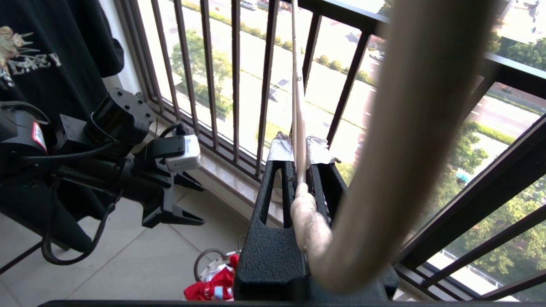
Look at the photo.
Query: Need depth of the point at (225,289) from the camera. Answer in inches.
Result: 32.0 in
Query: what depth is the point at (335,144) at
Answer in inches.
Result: 34.2 in
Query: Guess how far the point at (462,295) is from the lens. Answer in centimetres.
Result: 91.6 cm
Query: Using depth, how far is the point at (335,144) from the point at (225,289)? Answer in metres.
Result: 0.551 m
